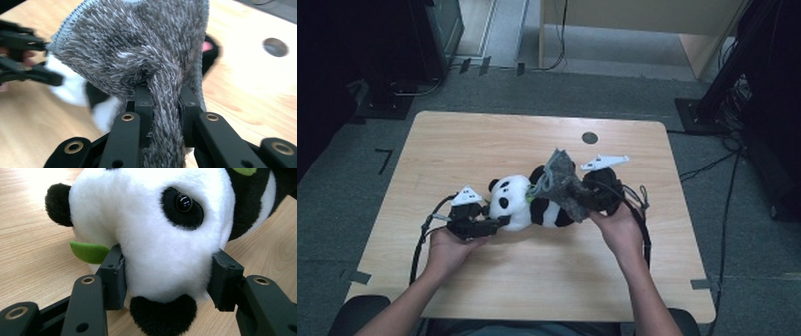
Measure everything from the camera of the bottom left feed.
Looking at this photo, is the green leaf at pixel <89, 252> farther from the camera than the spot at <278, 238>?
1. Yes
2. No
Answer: 2.
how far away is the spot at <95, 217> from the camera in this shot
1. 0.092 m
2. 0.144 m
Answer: 1.
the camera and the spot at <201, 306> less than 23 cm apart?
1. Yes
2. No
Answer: 1.
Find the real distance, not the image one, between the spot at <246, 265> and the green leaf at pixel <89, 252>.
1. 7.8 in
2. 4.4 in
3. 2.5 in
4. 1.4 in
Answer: 1.
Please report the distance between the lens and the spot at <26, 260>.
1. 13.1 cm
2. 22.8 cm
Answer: 1.
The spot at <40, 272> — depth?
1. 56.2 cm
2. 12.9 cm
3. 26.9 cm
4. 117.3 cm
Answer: 2.
